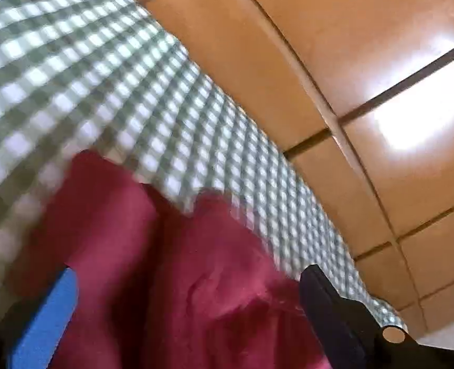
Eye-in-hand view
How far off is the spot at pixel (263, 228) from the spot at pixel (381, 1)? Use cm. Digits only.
41.8
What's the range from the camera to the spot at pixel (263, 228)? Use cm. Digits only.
39.9
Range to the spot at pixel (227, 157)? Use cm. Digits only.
40.5
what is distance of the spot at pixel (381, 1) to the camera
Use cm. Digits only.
43.6
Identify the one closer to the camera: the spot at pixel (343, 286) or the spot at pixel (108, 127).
spot at pixel (108, 127)
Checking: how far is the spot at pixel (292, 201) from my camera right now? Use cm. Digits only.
54.0
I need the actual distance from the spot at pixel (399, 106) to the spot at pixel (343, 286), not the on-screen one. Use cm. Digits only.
36.0
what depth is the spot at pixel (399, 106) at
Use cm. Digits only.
55.1
